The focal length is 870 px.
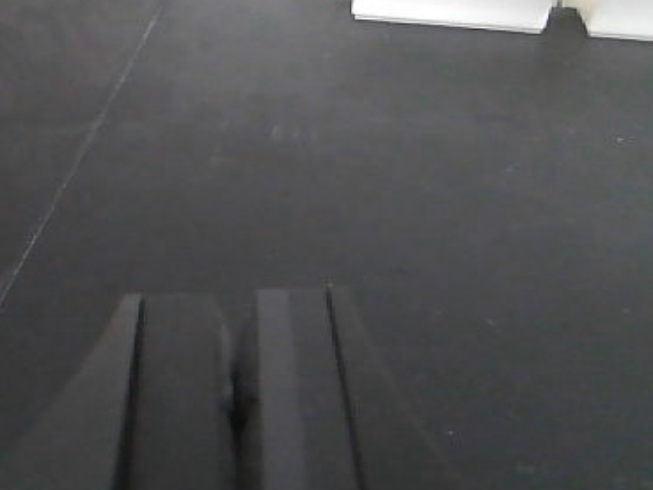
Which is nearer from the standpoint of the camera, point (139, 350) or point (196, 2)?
point (139, 350)

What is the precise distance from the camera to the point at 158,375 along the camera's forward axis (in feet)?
0.312

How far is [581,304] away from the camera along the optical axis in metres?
0.377

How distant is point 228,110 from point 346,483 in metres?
0.417

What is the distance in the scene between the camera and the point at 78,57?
1.708 feet

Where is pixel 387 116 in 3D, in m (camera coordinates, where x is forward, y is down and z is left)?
(0.491, -0.072, -0.035)

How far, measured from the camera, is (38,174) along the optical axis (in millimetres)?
415

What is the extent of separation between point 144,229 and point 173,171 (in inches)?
1.96

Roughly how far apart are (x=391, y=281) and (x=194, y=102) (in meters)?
0.177

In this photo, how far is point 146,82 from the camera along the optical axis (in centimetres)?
50.3

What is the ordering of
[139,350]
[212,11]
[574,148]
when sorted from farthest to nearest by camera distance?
1. [212,11]
2. [574,148]
3. [139,350]

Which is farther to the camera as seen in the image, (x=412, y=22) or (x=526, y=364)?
(x=412, y=22)

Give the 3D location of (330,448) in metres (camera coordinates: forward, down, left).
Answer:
(0.085, 0.019, 0.000)

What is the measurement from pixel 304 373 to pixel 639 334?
29.9 cm

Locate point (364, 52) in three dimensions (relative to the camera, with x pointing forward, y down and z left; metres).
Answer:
(0.557, -0.123, -0.025)

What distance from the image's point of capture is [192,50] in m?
0.542

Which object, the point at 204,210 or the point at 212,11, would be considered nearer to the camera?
the point at 204,210

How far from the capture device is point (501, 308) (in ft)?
1.212

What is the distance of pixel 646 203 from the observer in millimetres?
444

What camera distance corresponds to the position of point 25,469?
0.078m

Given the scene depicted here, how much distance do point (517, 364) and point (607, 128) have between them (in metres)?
0.208

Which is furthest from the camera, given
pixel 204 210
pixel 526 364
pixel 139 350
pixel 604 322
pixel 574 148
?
pixel 574 148

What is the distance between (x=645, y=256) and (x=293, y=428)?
35.2 centimetres
